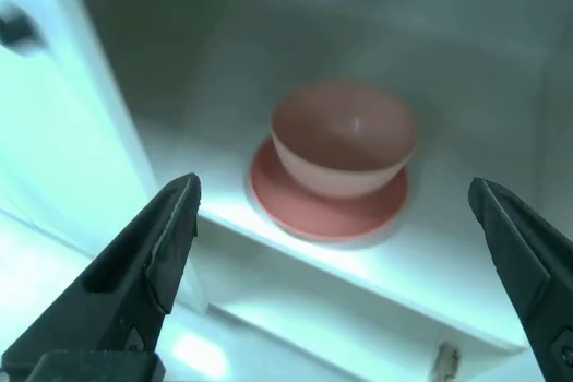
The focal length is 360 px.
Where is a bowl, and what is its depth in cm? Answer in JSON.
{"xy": [345, 132], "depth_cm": 42.9}
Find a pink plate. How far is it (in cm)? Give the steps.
Location: (335, 219)
Opposite edges: (250, 180), (397, 212)
Size in pixels = √((397 - 250)² + (212 - 180)²) = 150 px
Real size ≈ 16.5 cm
Distance = focal length · real size / size in pixels = 360 · 16.5 / 150 = 39.6 cm
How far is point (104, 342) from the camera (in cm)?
6.7
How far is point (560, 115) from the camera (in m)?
0.439
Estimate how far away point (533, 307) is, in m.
0.091
